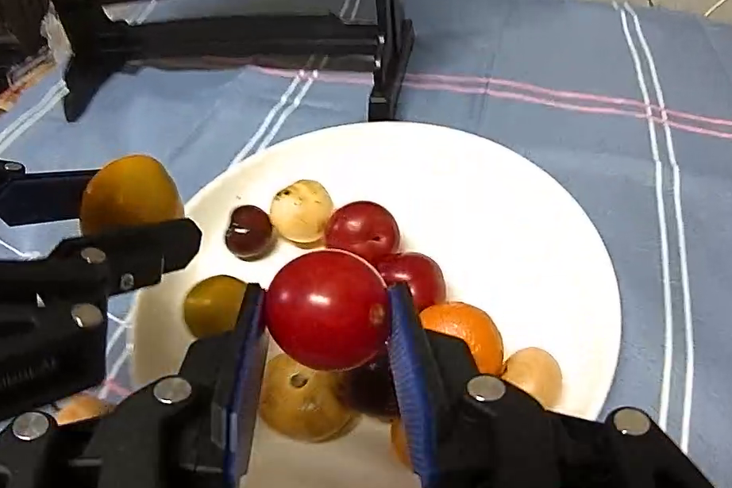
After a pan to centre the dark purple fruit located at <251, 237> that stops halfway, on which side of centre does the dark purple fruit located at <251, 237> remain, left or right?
left

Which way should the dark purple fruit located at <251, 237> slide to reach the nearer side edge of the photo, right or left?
left

